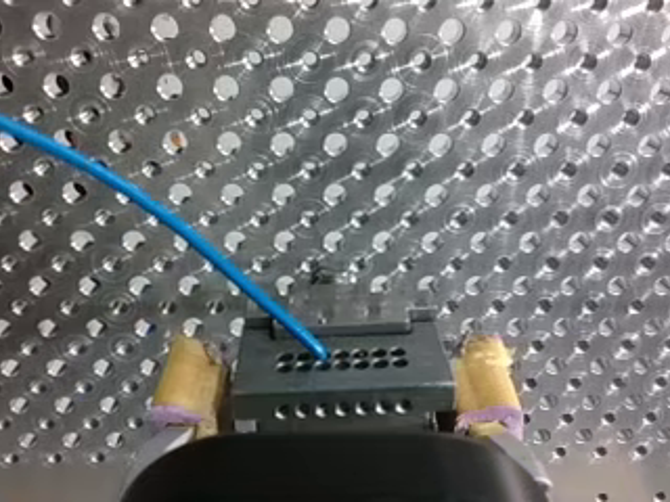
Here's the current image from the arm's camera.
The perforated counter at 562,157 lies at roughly 29.2 cm from the camera.
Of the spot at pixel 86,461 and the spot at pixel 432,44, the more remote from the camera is the spot at pixel 86,461.
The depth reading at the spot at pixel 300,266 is 30.5 cm.
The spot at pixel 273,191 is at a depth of 28.9 cm.
